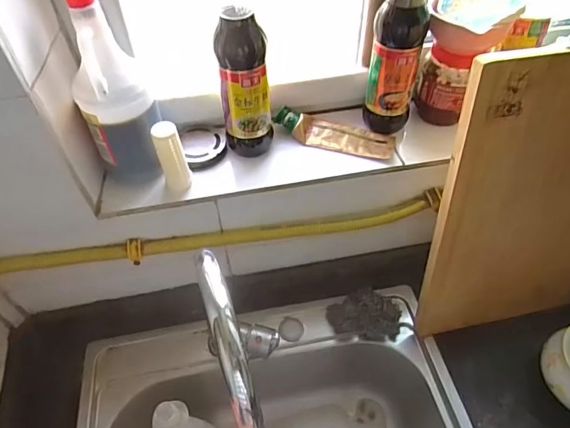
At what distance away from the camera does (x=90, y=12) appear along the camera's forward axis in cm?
42.4

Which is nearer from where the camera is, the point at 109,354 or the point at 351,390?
the point at 109,354

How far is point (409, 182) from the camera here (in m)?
0.68

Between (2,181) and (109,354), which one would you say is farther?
(109,354)

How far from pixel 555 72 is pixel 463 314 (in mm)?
386

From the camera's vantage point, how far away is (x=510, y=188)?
516 millimetres

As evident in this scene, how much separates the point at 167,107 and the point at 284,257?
11.95 inches

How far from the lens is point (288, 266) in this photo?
2.400ft

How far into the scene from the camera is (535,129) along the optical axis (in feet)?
1.56

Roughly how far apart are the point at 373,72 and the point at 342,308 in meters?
0.35

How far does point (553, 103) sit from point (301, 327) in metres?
0.47

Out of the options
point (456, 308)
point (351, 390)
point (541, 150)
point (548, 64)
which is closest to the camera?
point (548, 64)

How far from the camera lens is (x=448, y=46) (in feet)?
1.85

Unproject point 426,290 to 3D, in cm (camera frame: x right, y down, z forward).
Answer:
(20.5, 11.1, 62.5)

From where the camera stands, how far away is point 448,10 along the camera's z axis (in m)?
0.54

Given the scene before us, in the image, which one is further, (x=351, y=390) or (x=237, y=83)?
(x=351, y=390)

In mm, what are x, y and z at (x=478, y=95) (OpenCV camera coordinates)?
(195, -120, 435)

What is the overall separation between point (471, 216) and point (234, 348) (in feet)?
1.14

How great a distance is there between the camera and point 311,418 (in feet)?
2.59

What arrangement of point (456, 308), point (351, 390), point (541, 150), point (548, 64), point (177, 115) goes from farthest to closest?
1. point (351, 390)
2. point (456, 308)
3. point (177, 115)
4. point (541, 150)
5. point (548, 64)

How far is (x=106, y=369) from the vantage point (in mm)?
660

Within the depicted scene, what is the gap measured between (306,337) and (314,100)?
37.0 centimetres

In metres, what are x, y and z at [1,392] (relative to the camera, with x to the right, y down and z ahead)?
(-0.391, 0.247, 0.596)
